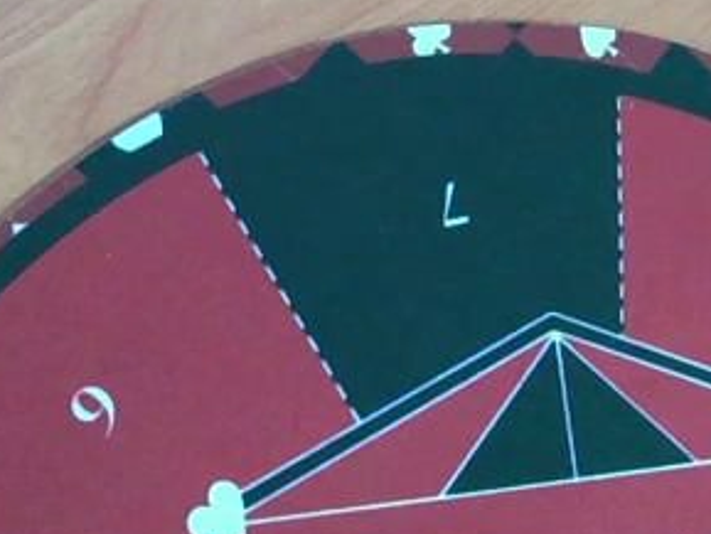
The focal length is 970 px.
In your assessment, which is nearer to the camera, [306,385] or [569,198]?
[306,385]

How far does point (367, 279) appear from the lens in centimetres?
28.1

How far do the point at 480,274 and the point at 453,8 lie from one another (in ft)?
0.283

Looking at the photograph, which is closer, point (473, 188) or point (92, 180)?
point (92, 180)

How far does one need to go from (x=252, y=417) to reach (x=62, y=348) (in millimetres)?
54

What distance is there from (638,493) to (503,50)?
0.461 ft

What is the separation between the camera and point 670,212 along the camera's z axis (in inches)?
12.32

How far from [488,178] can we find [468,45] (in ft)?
0.143

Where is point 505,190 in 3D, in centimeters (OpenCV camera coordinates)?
(4.6, -2.4, 29.8)

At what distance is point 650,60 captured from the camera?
321mm

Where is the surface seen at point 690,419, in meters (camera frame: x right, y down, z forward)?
(0.102, 0.046, 0.303)

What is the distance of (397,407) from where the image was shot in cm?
27.7

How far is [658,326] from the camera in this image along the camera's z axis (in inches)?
12.00

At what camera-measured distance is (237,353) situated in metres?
0.267

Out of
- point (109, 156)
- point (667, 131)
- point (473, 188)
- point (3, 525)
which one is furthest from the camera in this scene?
point (667, 131)

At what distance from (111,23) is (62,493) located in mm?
131

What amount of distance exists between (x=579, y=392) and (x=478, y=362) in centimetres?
3.3

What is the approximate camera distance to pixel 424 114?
29.4cm

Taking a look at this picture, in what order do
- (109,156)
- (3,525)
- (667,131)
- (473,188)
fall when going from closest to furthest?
(3,525) < (109,156) < (473,188) < (667,131)

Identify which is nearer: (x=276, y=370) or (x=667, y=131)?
(x=276, y=370)

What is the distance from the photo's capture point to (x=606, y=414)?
0.295 m

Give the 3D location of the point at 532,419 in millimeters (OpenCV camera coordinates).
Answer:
(51, 44, 288)

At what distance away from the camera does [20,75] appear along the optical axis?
0.863 feet
